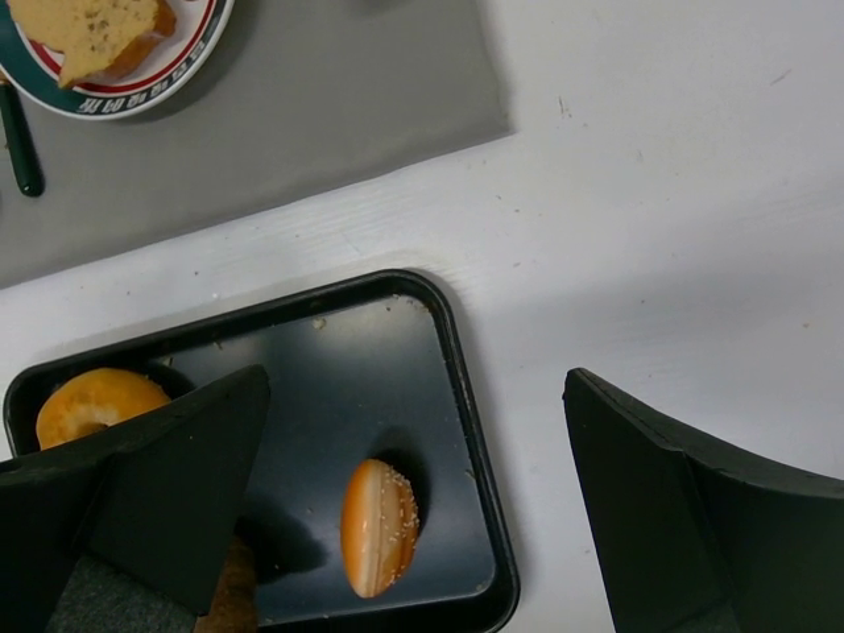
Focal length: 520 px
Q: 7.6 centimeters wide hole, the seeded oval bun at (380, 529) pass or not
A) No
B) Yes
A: B
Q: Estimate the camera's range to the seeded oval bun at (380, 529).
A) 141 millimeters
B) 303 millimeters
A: B
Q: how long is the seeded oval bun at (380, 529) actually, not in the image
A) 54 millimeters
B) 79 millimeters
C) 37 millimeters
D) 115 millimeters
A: B
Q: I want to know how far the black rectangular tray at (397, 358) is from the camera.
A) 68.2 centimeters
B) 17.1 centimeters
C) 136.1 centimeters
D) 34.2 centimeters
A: D
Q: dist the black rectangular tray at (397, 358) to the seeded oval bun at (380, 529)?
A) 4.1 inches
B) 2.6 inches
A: A
